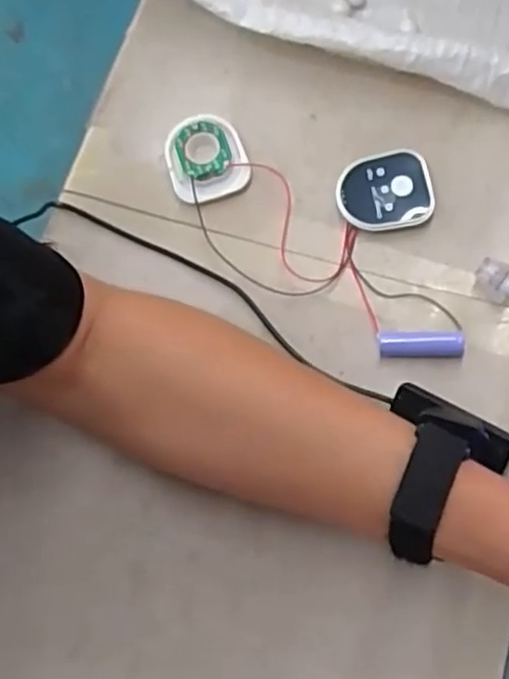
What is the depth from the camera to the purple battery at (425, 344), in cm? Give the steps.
Edges: (378, 344), (464, 345)
Physical size across the view ≈ 5.0 cm
Size in the image = √((464 − 378)² + (345 − 344)²) = 86 px
Focal length ≈ 680 px
Distance from the camera = focal length × physical size / size in the image = 680 × 5.0 / 86 = 39.5 cm
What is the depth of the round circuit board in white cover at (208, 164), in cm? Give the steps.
Edges: (208, 114), (208, 203)
Physical size across the view ≈ 5.6 cm
Size in the image = 203 − 114 = 89 px
Distance from the camera = focal length × physical size / size in the image = 680 × 5.6 / 89 = 42.8 cm
